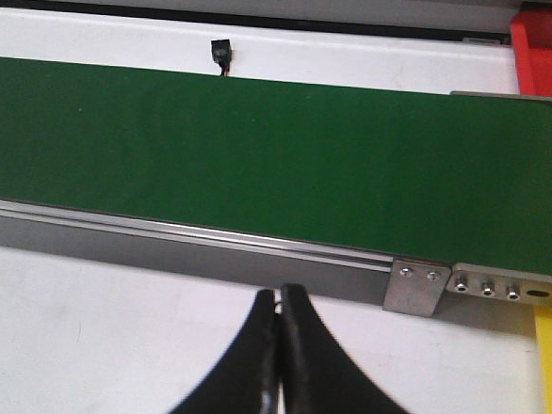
> If you measured from the camera, would the spot at pixel column 99, row 26 or the spot at pixel column 393, row 332 be closer?
spot at pixel column 393, row 332
> If you measured from the camera, would the spot at pixel column 234, row 350 or the spot at pixel column 32, row 31 be closer?
spot at pixel column 234, row 350
> If you measured from the camera, would the spot at pixel column 15, row 230 or the spot at pixel column 264, row 397 be closer?
spot at pixel column 264, row 397
> How far into the scene is the spot at pixel column 97, row 339, counting from the camera? I need it in cm. No need to be exact. Just the number.
33
> Please give distance of the spot at pixel column 97, row 339 from the spot at pixel column 99, row 26. I need it in cm. No need to be exact. Just the number.
40
> What is the true 3D distance from the spot at pixel column 234, row 350 to the spot at pixel column 15, row 230? I need it in cm. No need to be exact. Just the number.
33
